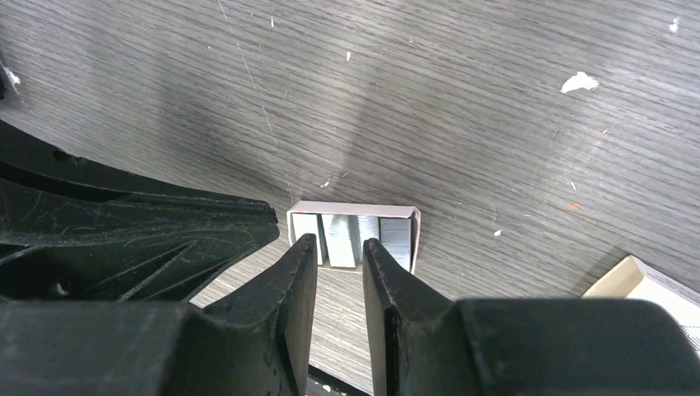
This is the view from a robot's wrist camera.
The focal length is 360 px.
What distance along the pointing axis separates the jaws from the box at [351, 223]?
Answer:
1.1 centimetres
